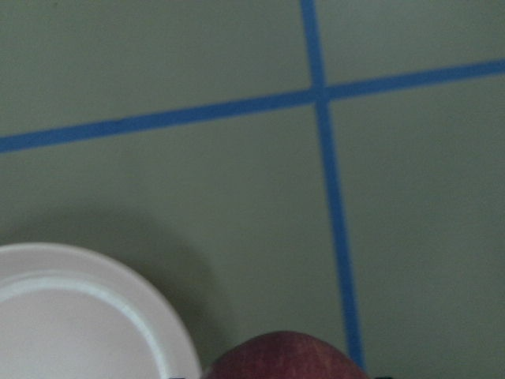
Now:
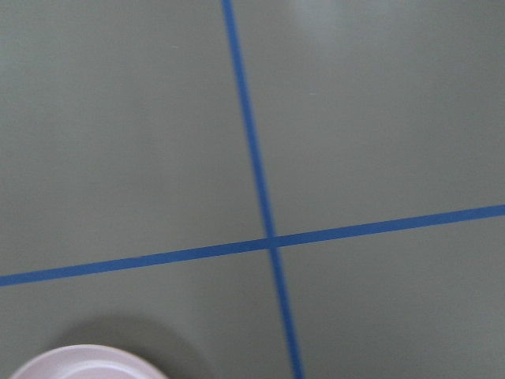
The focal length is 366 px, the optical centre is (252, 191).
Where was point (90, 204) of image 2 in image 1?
out of view
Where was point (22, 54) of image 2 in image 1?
out of view
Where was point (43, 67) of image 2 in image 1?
out of view
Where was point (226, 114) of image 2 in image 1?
out of view
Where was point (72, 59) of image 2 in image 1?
out of view
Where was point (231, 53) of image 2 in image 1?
out of view
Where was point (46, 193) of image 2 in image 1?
out of view
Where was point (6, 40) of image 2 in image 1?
out of view
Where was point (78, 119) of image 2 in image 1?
out of view
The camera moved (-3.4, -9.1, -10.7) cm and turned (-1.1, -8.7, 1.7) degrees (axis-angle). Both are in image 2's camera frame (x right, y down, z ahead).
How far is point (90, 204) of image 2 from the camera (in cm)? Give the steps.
Same point in image 1: out of view, so can't triangulate
Depth ≈ 38.3 cm
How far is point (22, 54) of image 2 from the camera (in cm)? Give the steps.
Same point in image 1: out of view, so can't triangulate
Depth ≈ 39.6 cm
